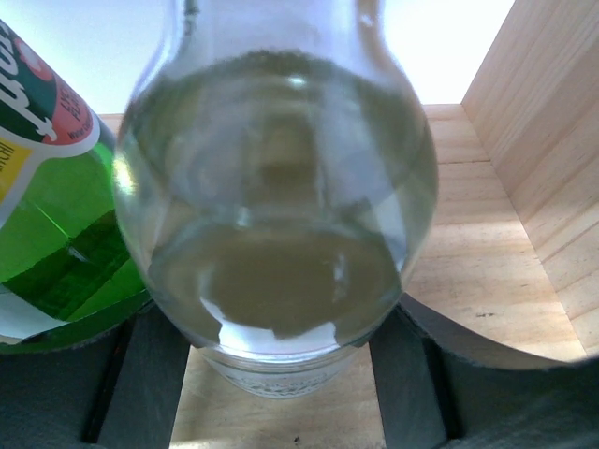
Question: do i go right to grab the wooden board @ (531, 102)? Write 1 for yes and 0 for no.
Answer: 1

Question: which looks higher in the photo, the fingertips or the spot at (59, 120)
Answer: the spot at (59, 120)

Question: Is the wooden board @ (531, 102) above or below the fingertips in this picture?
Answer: above

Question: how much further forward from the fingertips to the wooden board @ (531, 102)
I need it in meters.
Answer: 0.087

